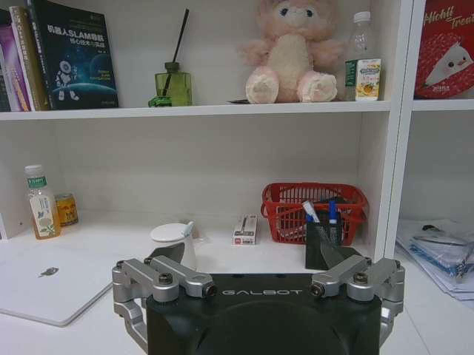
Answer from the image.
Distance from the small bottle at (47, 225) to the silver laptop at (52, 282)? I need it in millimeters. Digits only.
277

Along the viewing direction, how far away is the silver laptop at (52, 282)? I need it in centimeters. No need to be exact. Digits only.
58

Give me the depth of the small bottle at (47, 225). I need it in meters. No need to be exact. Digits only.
0.79

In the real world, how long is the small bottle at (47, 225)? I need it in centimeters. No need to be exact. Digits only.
20

